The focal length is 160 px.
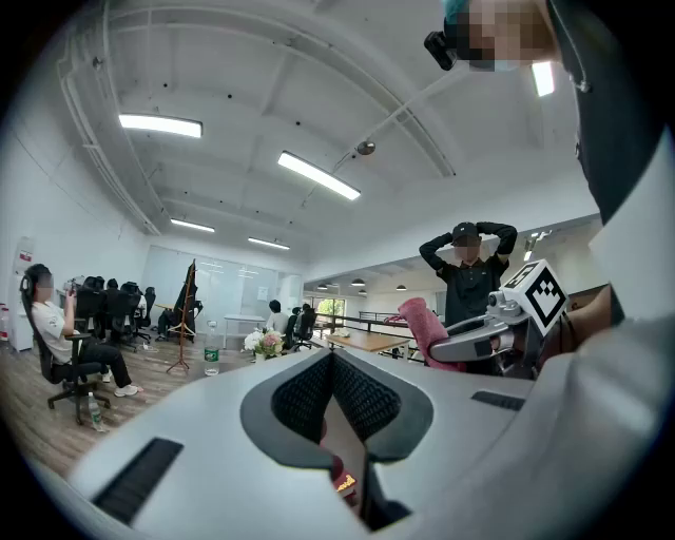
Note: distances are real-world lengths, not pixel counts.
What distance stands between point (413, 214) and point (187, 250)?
19.363 feet

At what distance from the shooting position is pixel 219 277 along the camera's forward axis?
4193 millimetres

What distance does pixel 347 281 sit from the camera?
5.676m

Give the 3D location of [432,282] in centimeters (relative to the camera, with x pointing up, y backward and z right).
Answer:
(-33.7, -397.3, 273.8)

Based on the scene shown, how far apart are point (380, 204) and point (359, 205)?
20.18 inches

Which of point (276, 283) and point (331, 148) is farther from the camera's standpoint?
point (276, 283)

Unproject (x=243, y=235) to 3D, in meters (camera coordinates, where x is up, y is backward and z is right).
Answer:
(1.142, -4.812, -3.015)

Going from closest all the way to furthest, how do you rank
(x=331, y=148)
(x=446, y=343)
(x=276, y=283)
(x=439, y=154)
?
(x=446, y=343), (x=439, y=154), (x=331, y=148), (x=276, y=283)

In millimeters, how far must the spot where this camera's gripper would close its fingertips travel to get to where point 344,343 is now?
2212

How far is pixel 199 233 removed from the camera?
398.8cm

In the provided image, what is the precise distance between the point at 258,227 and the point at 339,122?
3.892m

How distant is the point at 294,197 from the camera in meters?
3.483

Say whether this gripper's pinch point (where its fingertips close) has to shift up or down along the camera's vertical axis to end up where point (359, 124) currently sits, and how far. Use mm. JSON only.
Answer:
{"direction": "up", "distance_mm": 2066}

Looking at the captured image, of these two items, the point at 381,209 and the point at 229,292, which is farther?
the point at 229,292

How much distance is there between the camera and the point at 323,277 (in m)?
4.909

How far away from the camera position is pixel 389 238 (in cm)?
301.4

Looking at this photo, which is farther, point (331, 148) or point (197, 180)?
point (197, 180)

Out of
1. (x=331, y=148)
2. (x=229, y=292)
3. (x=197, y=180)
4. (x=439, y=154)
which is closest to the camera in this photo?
(x=439, y=154)

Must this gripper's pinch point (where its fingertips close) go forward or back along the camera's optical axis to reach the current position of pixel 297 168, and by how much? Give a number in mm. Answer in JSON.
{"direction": "forward", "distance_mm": 1550}

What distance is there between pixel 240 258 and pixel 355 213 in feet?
12.485

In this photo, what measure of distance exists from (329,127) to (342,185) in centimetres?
95.8

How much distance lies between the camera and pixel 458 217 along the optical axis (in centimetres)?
196.5

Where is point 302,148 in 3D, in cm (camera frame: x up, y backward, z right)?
(198.1, -218.4, -51.3)

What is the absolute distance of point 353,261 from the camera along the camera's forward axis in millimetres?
3837

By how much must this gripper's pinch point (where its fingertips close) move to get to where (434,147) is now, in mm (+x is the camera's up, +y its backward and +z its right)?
(1716, -1504, 1343)

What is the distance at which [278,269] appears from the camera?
542.3 cm

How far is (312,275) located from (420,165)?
172.81 inches
